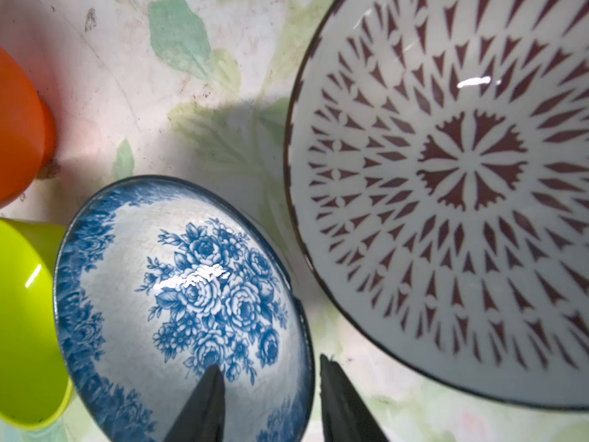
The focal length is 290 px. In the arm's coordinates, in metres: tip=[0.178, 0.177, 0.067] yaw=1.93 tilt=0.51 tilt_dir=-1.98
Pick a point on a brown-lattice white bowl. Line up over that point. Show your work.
Brown-lattice white bowl: pixel (496, 165)
Spot straight below the gripper: (309, 300)
Offset right in the image ≈ 0.069 m
Offset up in the image ≈ 0.065 m
Image right, in the arm's axes = (cos(yaw), sin(yaw)) = (cos(1.93), sin(1.93)) = (-0.352, 0.936)
Image up, in the arm's axes = (-sin(yaw), cos(yaw)) = (-0.936, -0.352)
Move = offset right × image right + offset up × image up = 0.069 × (-0.352, 0.936) + 0.065 × (-0.936, -0.352) = (-0.085, 0.042) m
Goal = tip + move = (0.178, 0.177) + (-0.085, 0.042) = (0.093, 0.219) m
Distance to move = √((-0.085)² + 0.042²) = 0.095 m
Lined up before the move (within 0.02 m)? 0.095 ≥ 0.02, so no
